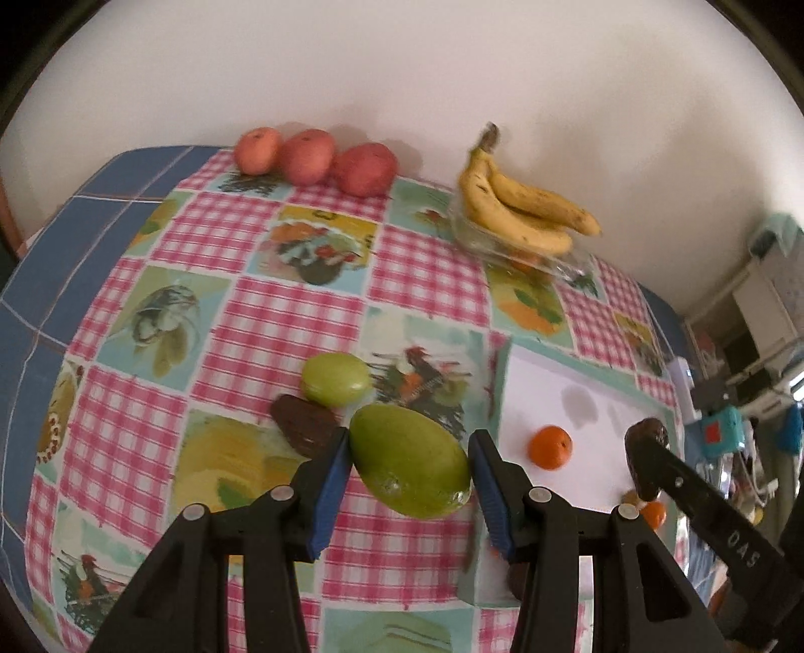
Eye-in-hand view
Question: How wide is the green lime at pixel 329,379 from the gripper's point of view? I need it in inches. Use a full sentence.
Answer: Width-wise, the green lime at pixel 329,379 comes in at 1.9 in.

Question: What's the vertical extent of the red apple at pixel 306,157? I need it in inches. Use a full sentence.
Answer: In this pose, the height of the red apple at pixel 306,157 is 2.5 in.

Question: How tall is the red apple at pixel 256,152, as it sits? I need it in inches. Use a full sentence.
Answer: The red apple at pixel 256,152 stands 2.2 in high.

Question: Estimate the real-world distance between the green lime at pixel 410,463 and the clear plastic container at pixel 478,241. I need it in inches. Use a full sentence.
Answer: The 3D distance between the green lime at pixel 410,463 and the clear plastic container at pixel 478,241 comes to 10.9 in.

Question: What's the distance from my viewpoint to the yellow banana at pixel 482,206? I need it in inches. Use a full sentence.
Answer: The camera is separated from the yellow banana at pixel 482,206 by 11.5 in.

